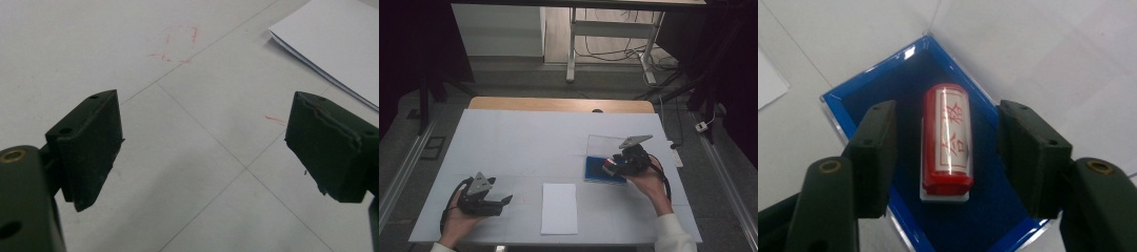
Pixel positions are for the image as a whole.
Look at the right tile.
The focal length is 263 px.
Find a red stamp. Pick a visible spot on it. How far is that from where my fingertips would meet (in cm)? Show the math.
Where the fingertips would meet: pixel (944, 122), depth: about 11.2 cm
Red stamp: pixel (946, 139), depth: about 12.0 cm
Ahead = object depth - fingertip depth = 12.0 - 11.2 = 0.8 cm
Right of the fingertips: about 0.2 cm
Down from the fingertips: about 0.8 cm
Distance = sqrt(ahead^2 + right^2 + down^2) = sqrt(0.8^2 + 0.2^2 + 0.8^2) = 1.1 cm
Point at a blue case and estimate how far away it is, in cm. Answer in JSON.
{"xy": [868, 86], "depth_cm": 16.6}
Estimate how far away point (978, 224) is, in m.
0.13
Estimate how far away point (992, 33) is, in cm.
20.0
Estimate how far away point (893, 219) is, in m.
0.14
